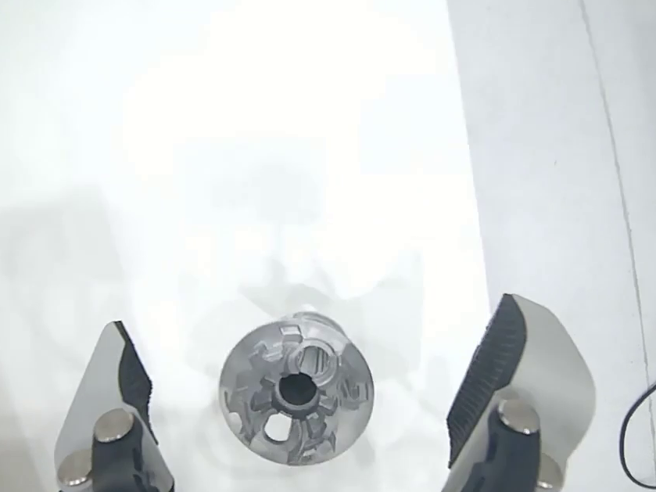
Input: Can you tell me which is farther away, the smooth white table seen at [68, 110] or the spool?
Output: The smooth white table.
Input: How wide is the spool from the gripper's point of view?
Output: Approx. 5.5 cm.
